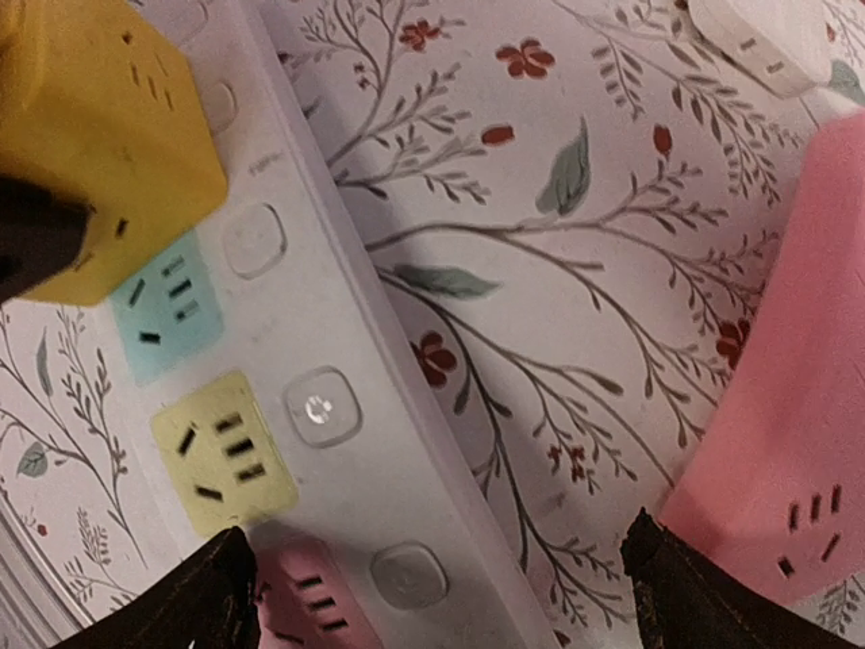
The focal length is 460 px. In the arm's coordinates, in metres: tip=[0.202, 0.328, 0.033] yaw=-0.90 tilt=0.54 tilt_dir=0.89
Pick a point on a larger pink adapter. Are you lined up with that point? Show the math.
Larger pink adapter: at (767, 500)
Where the gripper would land: (441, 557)
Gap right in the image ≈ 0.070 m
Gap up in the image ≈ 0.012 m
Image right, in the arm's axes = (cos(yaw), sin(yaw)) = (cos(-0.90), sin(-0.90)) = (0.622, -0.783)
Image up, in the arm's axes = (-sin(yaw), cos(yaw)) = (0.783, 0.622)
Move = gap right × image right + gap up × image up = 0.070 × (0.622, -0.783) + 0.012 × (0.783, 0.622) = (0.053, -0.047) m
Target = tip + move = (0.202, 0.328) + (0.053, -0.047) = (0.255, 0.281) m
Distance to move = √(0.053² + (-0.047)²) = 0.071 m
Lined up (within 0.02 m)? 0.071 ≥ 0.02, so no
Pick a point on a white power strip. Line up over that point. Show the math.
White power strip: at (773, 37)
Where the gripper would land: (441, 557)
Gap right in the image ≈ 0.099 m
Gap up in the image ≈ 0.130 m
Image right, in the arm's axes = (cos(yaw), sin(yaw)) = (cos(-0.90), sin(-0.90)) = (0.622, -0.783)
Image up, in the arm's axes = (-sin(yaw), cos(yaw)) = (0.783, 0.622)
Move = gap right × image right + gap up × image up = 0.099 × (0.622, -0.783) + 0.130 × (0.783, 0.622) = (0.163, 0.003) m
Target = tip + move = (0.202, 0.328) + (0.163, 0.003) = (0.365, 0.331) m
Distance to move = √(0.163² + 0.003²) = 0.163 m
Lined up to begin with (within 0.02 m)? 0.163 ≥ 0.02, so no
